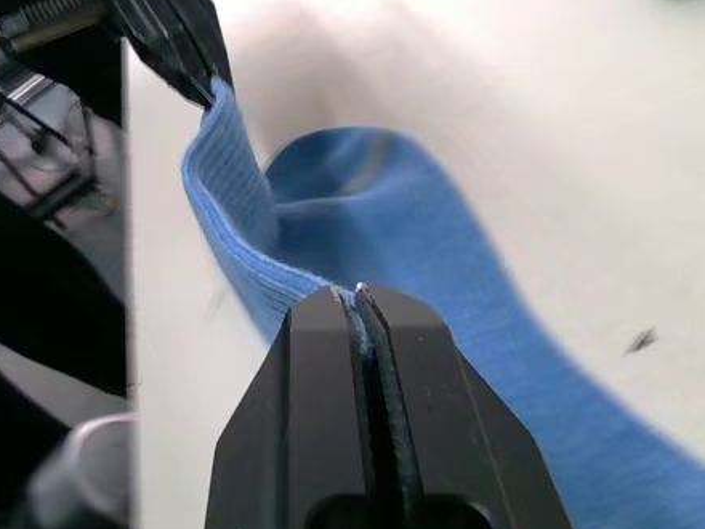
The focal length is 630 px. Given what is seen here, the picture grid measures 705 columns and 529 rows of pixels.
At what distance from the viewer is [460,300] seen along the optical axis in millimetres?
189

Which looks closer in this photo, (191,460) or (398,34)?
(191,460)

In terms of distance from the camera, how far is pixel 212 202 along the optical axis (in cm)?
17.1

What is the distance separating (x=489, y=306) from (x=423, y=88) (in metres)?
0.11

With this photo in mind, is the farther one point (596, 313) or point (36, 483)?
point (36, 483)

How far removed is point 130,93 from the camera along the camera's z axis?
386mm

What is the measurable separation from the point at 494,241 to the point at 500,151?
0.126 ft

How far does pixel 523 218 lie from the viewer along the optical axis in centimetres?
20.2

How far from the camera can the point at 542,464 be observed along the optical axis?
6.6 cm

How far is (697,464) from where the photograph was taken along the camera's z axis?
13.9 centimetres

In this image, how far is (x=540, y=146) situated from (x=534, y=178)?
0.045 ft

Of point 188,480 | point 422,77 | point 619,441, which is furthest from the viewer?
point 422,77

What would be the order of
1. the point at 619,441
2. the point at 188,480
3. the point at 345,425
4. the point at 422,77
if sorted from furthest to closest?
the point at 422,77
the point at 188,480
the point at 619,441
the point at 345,425

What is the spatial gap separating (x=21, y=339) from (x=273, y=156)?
69.5cm

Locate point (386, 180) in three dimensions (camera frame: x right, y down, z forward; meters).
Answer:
(0.012, -0.030, 0.225)

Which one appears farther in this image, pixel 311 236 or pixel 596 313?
pixel 311 236

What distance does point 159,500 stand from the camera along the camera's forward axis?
0.674 ft

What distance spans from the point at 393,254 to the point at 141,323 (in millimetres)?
118

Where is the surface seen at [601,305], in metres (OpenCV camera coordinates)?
(0.066, 0.011, 0.174)

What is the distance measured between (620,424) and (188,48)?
172 mm

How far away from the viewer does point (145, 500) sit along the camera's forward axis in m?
0.21

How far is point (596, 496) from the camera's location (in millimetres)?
144

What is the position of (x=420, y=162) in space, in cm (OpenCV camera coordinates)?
(2.4, -3.6, 22.4)
